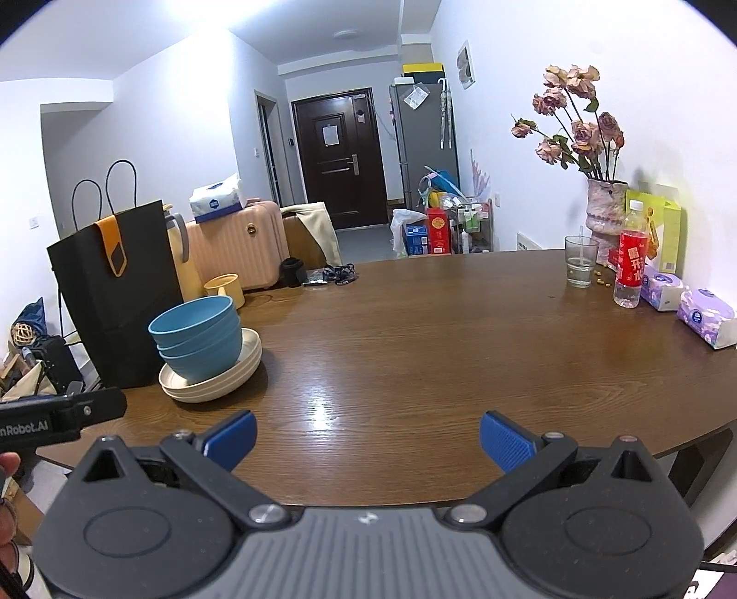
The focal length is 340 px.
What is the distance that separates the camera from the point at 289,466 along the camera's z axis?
0.374m

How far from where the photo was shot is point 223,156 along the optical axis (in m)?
2.590

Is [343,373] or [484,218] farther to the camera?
[484,218]

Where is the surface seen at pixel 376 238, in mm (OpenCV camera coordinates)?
(83, -1210, 4379)

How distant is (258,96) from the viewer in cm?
308.3

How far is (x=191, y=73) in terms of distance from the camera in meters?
2.150

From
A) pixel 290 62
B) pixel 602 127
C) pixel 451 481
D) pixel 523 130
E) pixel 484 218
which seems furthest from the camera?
pixel 290 62

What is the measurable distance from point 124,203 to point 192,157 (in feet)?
3.211

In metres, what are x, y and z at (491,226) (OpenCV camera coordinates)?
(0.860, -0.748, 2.247)

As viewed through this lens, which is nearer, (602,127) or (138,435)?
(138,435)

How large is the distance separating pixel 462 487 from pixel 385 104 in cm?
523.9

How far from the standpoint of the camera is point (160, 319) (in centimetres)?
49.6

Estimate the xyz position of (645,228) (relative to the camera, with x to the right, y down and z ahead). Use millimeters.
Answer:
(557, -208, 503)

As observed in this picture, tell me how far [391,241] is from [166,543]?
434.1 cm

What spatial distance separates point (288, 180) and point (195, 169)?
5.949ft

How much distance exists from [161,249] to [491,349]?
701mm

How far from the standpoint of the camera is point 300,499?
33.2 cm

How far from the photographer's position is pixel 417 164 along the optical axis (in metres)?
3.066

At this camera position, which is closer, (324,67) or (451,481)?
(451,481)

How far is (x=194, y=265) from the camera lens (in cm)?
79.9

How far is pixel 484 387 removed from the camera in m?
0.451

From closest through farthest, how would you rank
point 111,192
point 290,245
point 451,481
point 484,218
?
point 451,481 → point 290,245 → point 484,218 → point 111,192

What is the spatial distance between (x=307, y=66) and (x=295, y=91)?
1.646 ft
